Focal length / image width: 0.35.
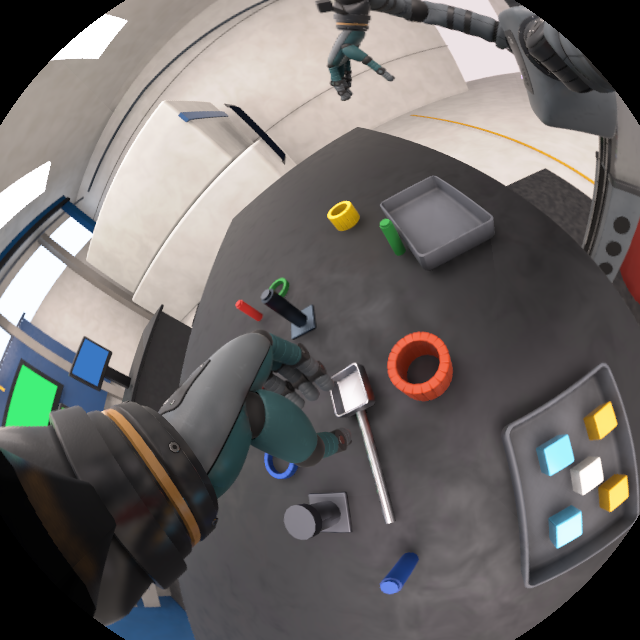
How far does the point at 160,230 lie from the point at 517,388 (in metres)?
3.71

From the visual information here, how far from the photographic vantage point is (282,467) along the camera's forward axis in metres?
0.28

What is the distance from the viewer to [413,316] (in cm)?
27.5

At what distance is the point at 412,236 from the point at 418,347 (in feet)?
0.66

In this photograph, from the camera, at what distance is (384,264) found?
347 mm

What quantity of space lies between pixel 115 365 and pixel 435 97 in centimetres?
896.6

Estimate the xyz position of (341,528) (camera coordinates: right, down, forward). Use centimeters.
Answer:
(2.5, 24.0, 18.1)

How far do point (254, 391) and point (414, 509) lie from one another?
0.21 metres

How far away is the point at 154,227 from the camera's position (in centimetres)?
245.7

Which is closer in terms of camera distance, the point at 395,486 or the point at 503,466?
the point at 503,466

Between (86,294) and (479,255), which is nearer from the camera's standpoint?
(479,255)

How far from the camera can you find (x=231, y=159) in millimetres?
2038

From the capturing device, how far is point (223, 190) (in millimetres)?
2236

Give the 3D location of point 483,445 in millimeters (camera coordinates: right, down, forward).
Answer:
(160, 122, 155)

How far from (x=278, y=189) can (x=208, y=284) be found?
0.59m

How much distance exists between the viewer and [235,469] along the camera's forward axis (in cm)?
6.6

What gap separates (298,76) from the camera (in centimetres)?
239.5

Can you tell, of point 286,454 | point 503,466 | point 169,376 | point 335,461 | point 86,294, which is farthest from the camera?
point 86,294

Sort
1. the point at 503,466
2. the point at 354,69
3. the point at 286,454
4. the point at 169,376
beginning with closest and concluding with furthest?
the point at 286,454 → the point at 503,466 → the point at 169,376 → the point at 354,69

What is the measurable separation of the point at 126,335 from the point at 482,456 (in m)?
6.00

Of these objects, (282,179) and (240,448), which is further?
(282,179)

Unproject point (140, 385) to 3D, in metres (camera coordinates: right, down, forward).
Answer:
(-1.805, 0.659, 1.699)

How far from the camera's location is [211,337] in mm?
609
